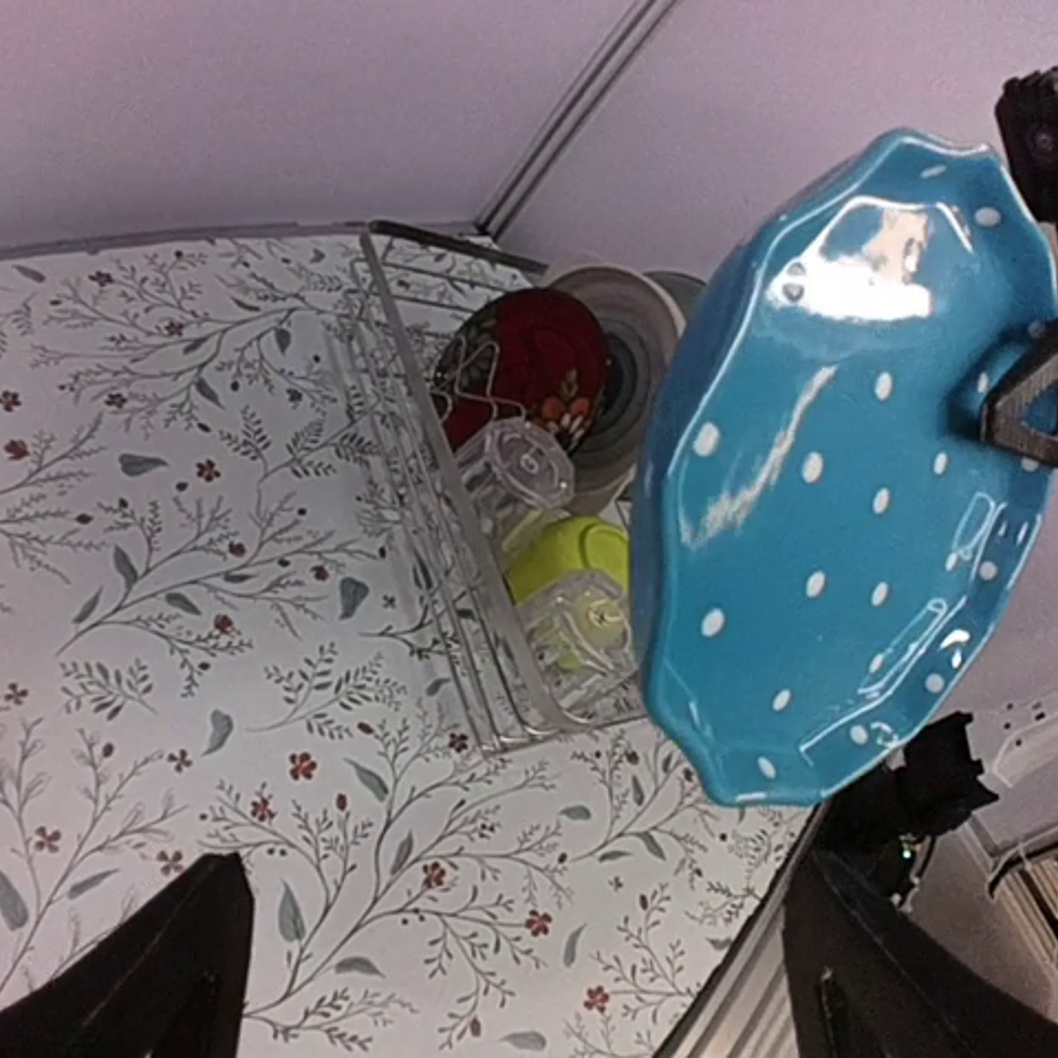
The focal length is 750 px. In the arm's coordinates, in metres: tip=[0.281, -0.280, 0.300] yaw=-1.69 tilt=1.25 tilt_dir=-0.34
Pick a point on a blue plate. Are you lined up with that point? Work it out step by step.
Blue plate: at (834, 538)
Going straight down, the gripper lands at: (167, 985)
Offset right in the picture ≈ 0.098 m
Offset up in the picture ≈ 0.102 m
Picture right, in the arm's axes = (cos(yaw), sin(yaw)) = (cos(-1.69), sin(-1.69)) = (-0.119, -0.993)
Picture up, in the arm's axes = (-sin(yaw), cos(yaw)) = (0.993, -0.119)
Move = offset right * picture right + offset up * picture up = 0.098 * (-0.119, -0.993) + 0.102 * (0.993, -0.119) = (0.090, -0.109) m
Target = tip + move = (0.281, -0.280) + (0.090, -0.109) = (0.371, -0.389) m
Distance to move = sqrt(0.090^2 + (-0.109)^2) = 0.141 m
Lined up (within 0.02 m)? 0.141 >= 0.02, so no
